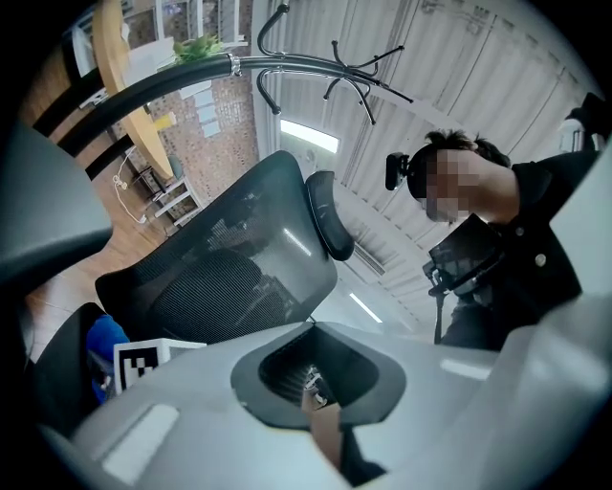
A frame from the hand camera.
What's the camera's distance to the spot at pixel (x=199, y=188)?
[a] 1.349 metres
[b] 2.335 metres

b

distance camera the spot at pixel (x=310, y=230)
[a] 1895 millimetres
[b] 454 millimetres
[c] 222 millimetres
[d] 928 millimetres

b

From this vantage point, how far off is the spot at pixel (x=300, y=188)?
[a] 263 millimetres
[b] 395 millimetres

b

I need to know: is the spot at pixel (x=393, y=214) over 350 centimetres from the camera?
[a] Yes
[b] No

b

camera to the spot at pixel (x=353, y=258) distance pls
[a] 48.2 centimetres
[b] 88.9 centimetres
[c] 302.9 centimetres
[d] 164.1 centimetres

c

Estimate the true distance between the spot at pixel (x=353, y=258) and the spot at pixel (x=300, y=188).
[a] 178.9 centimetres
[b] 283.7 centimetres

b

